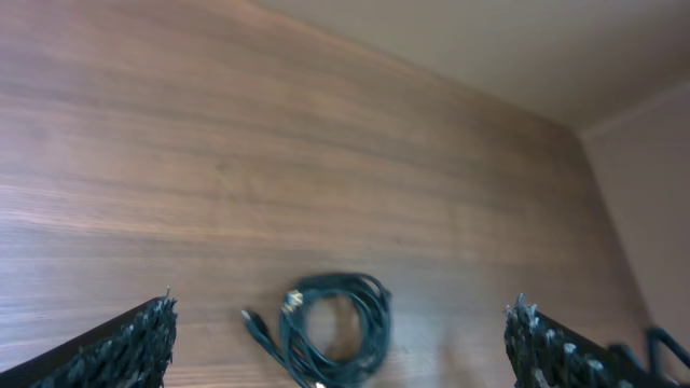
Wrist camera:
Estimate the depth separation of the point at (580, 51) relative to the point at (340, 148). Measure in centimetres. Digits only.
17.8
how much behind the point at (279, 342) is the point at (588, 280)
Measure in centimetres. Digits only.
34.2
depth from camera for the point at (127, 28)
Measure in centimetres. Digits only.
41.8
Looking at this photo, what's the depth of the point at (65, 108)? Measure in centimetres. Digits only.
35.1
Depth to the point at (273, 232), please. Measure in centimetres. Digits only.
41.3
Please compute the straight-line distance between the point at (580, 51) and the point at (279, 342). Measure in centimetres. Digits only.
76.8
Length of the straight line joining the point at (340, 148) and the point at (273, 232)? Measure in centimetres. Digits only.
16.9
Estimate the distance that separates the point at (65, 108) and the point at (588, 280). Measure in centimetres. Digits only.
90.0
